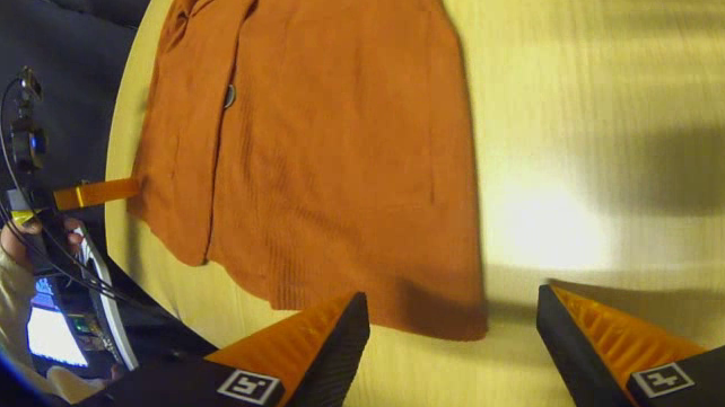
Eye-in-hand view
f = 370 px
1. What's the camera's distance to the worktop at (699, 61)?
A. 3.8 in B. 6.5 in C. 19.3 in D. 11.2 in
A
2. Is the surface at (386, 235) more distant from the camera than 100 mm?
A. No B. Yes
B
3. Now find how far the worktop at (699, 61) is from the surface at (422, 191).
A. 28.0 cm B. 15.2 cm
B
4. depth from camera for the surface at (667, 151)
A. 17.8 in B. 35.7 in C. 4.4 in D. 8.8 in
C
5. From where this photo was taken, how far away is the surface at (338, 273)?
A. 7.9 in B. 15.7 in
A
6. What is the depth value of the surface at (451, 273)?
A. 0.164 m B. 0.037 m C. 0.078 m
A
